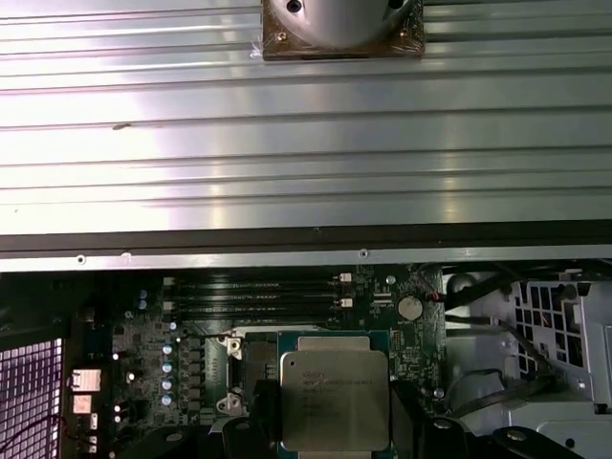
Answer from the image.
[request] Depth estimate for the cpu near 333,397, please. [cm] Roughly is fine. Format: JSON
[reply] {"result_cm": 15}
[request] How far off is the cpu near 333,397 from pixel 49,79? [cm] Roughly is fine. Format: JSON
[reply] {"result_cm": 43}
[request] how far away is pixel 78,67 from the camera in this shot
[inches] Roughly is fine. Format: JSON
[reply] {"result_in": 15}
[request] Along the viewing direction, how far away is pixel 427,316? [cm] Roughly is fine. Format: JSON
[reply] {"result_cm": 32}
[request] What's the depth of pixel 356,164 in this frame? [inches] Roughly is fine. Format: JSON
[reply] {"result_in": 14}
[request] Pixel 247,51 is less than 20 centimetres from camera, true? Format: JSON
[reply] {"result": false}
